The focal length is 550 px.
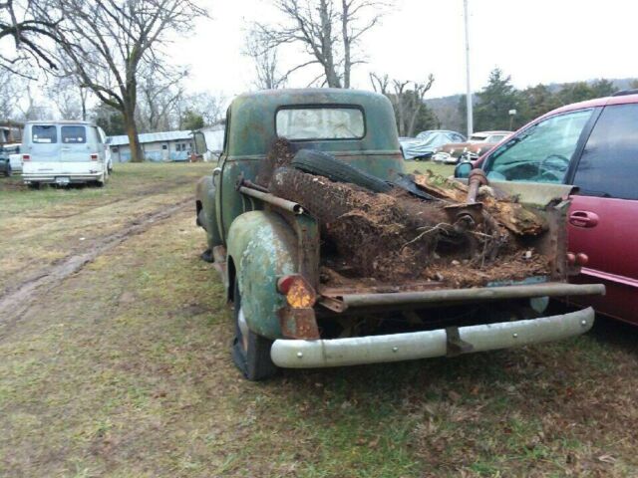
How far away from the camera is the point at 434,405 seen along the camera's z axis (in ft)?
10.6

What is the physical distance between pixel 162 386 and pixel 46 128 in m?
13.4

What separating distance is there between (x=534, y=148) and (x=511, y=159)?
278mm

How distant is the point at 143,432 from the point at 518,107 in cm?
5710

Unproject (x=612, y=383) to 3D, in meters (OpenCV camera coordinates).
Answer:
(1.82, 0.90, 3.44)

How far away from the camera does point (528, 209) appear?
347cm

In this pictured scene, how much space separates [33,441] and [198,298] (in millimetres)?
2405

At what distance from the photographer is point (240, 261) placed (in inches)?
131

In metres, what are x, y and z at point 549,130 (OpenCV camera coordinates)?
(1.84, -0.86, 4.43)

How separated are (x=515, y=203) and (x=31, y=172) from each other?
47.1 feet

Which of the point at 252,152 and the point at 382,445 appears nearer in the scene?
the point at 382,445

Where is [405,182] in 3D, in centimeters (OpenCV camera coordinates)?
(60, -39, 388)

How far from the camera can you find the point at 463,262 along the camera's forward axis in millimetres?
3227

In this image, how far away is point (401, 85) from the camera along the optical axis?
57688 millimetres

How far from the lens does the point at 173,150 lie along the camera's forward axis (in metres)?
64.4

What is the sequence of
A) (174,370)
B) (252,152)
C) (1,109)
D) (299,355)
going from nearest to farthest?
(299,355) < (174,370) < (252,152) < (1,109)

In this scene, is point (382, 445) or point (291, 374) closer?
point (382, 445)

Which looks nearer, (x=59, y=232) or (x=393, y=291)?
(x=393, y=291)

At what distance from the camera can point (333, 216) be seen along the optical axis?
310 cm

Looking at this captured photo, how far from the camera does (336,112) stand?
15.9 ft

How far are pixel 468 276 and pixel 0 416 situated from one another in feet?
9.10

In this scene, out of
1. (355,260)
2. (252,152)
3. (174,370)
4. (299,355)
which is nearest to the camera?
(299,355)

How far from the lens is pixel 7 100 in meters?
59.6
